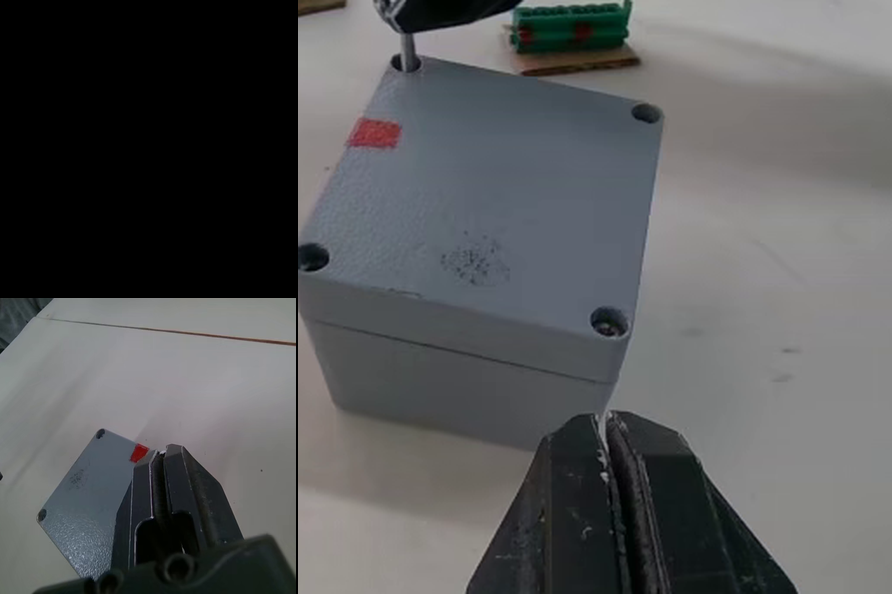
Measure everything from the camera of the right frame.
<question>For my lab report, what is the width of the grey box located at (453, 374)? Round it.</question>
<answer>About 7 centimetres</answer>
<question>For my lab report, what is the width of the lid located at (484, 190)? Round it.</question>
<answer>About 7 centimetres</answer>
<question>How far apart, point to point, are the grey box located at (453, 374) and the small screw located at (406, 45)? Round it.</question>
<answer>About 8 centimetres</answer>
